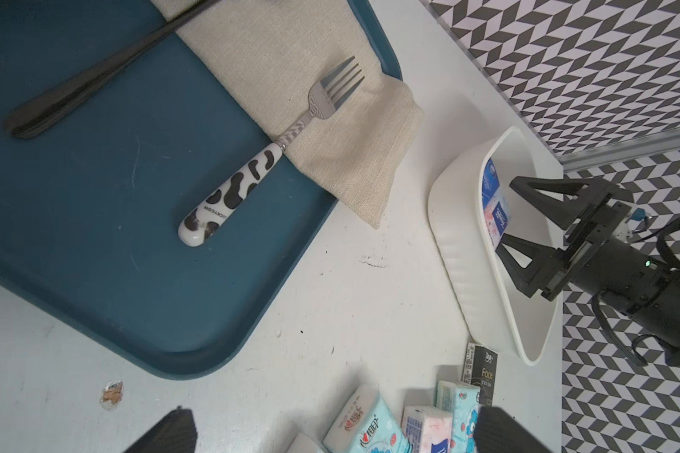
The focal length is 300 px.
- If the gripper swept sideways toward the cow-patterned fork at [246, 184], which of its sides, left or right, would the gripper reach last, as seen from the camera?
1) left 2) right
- 1) left
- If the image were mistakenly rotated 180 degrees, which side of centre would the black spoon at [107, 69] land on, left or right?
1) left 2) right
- 2) right
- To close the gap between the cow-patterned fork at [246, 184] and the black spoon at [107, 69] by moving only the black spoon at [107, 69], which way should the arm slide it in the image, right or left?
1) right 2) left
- 1) right
